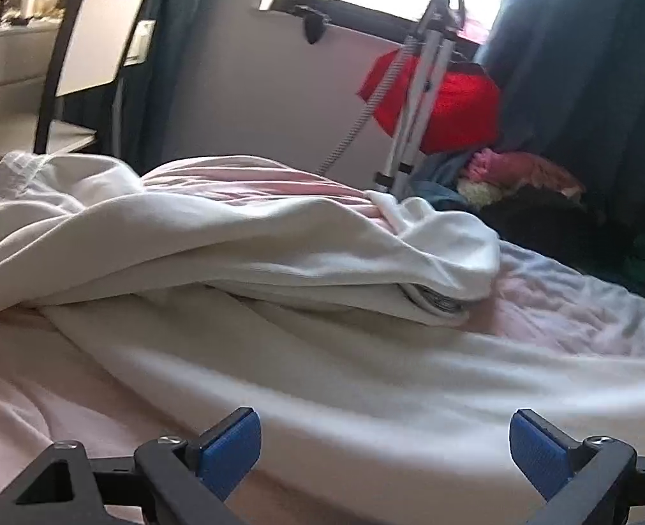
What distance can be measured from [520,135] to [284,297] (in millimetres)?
1370

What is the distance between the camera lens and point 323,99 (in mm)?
1655

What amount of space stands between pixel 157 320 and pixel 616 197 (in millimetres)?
1700

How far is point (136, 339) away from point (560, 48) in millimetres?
1569

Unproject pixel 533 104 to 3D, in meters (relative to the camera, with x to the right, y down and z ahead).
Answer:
(0.687, -0.544, 1.423)

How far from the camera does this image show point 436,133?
130.8 centimetres

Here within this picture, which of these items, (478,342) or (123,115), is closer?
(478,342)

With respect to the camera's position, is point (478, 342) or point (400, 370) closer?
point (400, 370)

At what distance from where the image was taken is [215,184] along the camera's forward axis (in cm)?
56.0

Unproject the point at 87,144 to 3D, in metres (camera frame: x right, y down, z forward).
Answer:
(-0.738, -0.372, 1.324)

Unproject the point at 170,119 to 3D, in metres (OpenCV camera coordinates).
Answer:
(-0.624, -0.576, 1.799)

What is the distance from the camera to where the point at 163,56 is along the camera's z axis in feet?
5.374

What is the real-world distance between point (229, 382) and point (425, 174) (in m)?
1.328

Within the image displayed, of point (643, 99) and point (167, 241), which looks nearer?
point (167, 241)

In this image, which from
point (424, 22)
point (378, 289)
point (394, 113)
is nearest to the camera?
point (378, 289)

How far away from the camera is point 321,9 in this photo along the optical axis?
5.264 ft

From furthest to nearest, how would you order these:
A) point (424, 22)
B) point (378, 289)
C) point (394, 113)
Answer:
point (394, 113) > point (424, 22) > point (378, 289)

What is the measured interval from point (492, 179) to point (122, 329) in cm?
126.5

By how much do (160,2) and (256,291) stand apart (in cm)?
166.1

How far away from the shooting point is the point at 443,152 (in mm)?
1476

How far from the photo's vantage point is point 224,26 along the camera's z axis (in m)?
1.633

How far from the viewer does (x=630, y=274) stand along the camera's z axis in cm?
110.4

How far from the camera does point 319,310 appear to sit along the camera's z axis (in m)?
0.378
